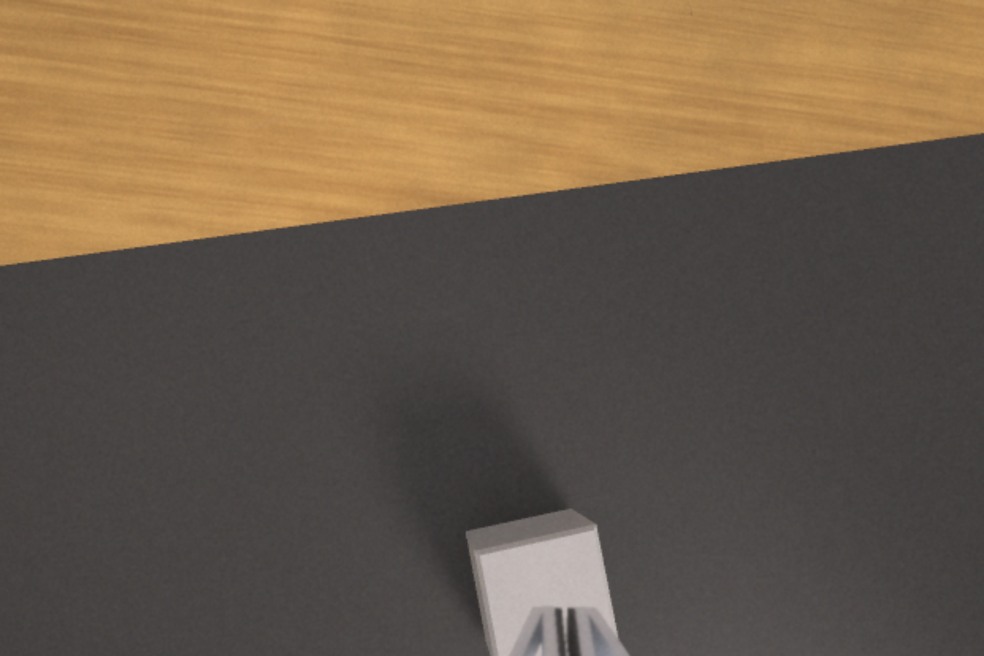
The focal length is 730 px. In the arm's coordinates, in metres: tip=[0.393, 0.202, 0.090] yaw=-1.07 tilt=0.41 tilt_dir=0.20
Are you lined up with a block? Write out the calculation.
Block: at (536, 575)
Going straight down, the gripper lands at: (483, 508)
Offset right in the image: about 0.012 m
Offset up in the image: about -0.014 m
Image right, in the arm's axes = (cos(yaw), sin(yaw)) = (cos(-1.07), sin(-1.07)) = (0.480, -0.877)
Image up, in the arm's axes = (-sin(yaw), cos(yaw)) = (0.877, 0.480)
Move = offset right * image right + offset up * image up = 0.012 * (0.480, -0.877) + (-0.014) * (0.877, 0.480) = (-0.007, -0.017) m
Goal = tip + move = (0.393, 0.202) + (-0.007, -0.017) = (0.386, 0.185) m
Distance to move = sqrt((-0.007)^2 + (-0.017)^2) = 0.018 m
Lined up (within 0.02 m)? 0.018 < 0.02, so yes
